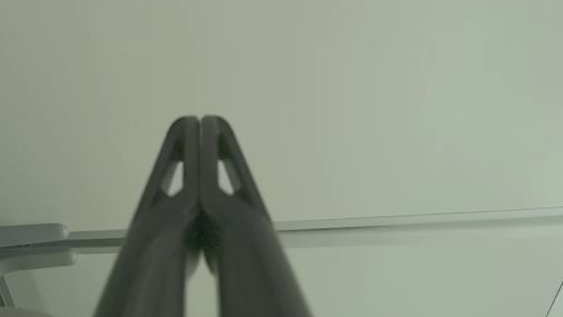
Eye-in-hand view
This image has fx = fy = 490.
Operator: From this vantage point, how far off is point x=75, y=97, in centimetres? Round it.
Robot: 69 centimetres
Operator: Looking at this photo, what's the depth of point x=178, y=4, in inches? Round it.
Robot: 24 inches
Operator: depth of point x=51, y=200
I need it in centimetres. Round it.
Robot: 82 centimetres
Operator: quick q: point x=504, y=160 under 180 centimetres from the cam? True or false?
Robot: true
